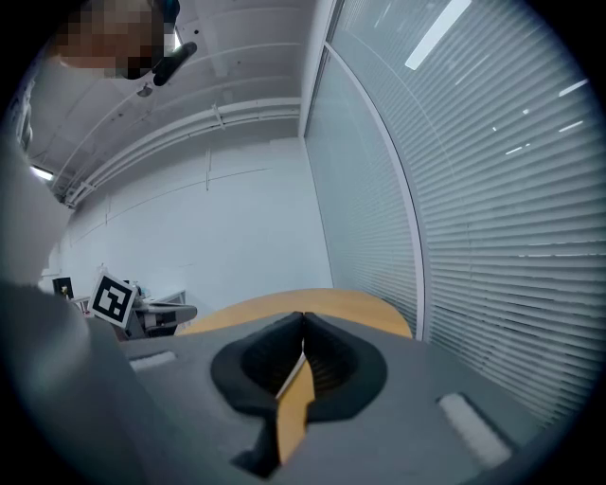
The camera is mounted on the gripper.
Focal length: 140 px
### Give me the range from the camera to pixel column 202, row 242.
161 centimeters.

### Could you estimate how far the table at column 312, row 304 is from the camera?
74 centimeters.

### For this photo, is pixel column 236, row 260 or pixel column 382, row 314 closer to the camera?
Pixel column 382, row 314.

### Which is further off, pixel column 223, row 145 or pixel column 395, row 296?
Pixel column 223, row 145.

